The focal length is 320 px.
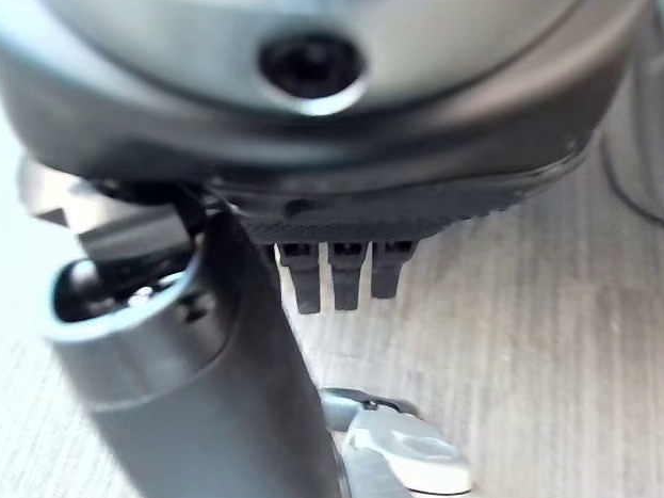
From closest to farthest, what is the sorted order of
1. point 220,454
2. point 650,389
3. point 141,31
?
1. point 141,31
2. point 220,454
3. point 650,389

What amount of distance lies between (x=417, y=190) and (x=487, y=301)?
1.971 ft

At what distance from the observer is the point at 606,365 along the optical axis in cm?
53.8

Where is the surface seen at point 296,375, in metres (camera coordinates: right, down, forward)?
(-0.009, 0.031, 0.078)

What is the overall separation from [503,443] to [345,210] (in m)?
0.634

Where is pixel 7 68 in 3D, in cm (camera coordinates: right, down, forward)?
(-4.3, -2.4, 4.2)

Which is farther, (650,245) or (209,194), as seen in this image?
(650,245)

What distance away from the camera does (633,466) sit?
1.620 ft

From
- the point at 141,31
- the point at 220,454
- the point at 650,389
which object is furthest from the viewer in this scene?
the point at 650,389

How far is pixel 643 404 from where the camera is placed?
51.5 centimetres

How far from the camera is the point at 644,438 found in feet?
1.647

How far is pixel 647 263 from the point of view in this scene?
0.573m

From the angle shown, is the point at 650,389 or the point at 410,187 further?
the point at 650,389

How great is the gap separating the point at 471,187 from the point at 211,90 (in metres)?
0.048

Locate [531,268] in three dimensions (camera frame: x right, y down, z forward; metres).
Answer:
(0.371, 0.036, 0.595)

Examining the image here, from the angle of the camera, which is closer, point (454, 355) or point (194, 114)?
point (194, 114)

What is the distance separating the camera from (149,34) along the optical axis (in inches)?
1.64

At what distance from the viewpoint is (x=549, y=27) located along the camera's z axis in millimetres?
44

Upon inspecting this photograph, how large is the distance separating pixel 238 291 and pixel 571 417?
0.681 metres

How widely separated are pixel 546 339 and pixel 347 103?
0.660 metres

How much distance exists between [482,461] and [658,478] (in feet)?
0.909

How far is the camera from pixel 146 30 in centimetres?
4.1

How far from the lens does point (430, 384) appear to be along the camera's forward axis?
0.561m
